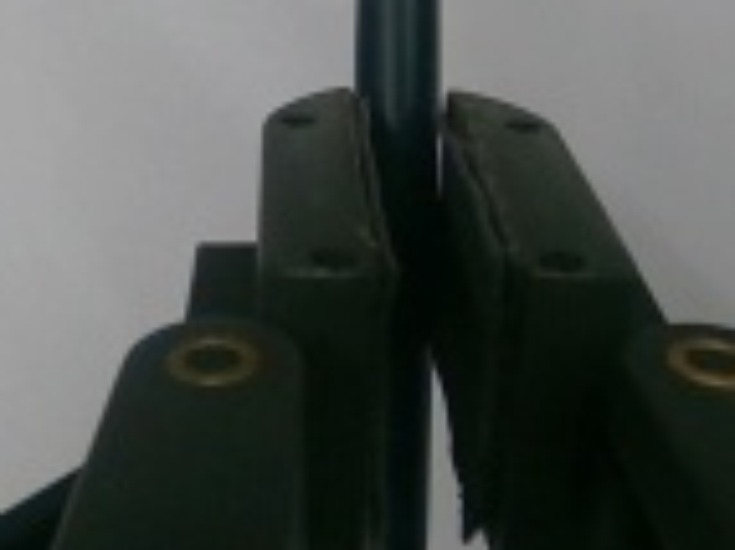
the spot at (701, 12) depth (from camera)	183 millimeters
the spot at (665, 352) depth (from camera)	70 millimeters
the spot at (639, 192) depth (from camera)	175 millimeters
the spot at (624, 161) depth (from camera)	176 millimeters
